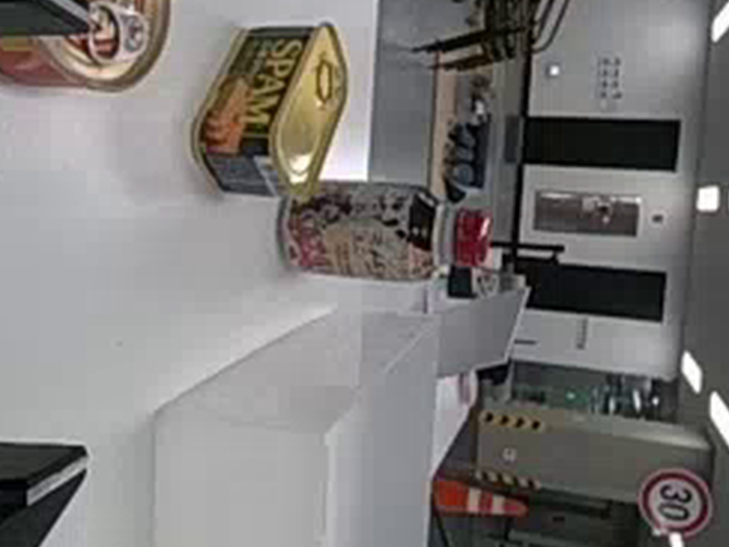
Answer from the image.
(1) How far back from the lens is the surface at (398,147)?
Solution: 361.1 cm.
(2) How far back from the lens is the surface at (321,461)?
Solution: 29.3 cm.
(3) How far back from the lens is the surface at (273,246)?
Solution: 42.5 cm.
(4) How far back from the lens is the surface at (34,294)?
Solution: 24.1 cm.
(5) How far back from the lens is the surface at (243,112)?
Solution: 32.1 cm.
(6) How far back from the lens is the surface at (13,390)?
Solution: 23.8 cm.
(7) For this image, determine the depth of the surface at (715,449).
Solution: 640.6 cm.
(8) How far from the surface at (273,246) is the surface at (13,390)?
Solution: 20.7 cm.
